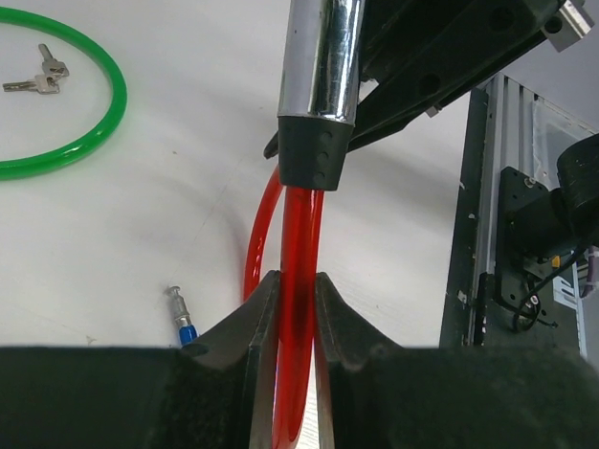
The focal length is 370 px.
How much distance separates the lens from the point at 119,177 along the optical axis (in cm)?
31.4

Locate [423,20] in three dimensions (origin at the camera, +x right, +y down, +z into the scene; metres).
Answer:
(0.051, -0.084, 0.153)

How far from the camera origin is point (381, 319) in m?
0.331

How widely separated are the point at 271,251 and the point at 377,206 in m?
0.131

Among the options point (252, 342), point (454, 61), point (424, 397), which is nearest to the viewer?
point (424, 397)

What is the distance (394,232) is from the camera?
1.255 ft

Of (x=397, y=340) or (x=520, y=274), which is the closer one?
(x=397, y=340)

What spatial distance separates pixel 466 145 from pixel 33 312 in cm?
50.7

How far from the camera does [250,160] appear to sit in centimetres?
36.5

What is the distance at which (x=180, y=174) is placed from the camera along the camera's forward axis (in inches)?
13.15

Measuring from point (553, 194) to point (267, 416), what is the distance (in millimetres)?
411

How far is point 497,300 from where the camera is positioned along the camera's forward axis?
1.245 ft

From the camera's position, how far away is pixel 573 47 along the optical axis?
54.6cm

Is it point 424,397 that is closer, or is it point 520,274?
point 424,397

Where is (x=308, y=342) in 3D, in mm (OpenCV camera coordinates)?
(3, 43, 133)

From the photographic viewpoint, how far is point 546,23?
130 millimetres

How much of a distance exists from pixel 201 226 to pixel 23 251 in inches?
4.99

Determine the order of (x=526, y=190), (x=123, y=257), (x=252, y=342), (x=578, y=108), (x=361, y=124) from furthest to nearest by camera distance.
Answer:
(x=578, y=108), (x=526, y=190), (x=123, y=257), (x=361, y=124), (x=252, y=342)

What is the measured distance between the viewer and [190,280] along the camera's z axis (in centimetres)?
29.4

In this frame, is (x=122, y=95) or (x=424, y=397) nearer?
(x=424, y=397)

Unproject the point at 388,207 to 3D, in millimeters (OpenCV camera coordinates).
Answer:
(94, -18, 395)

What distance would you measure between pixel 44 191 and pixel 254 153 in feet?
0.587
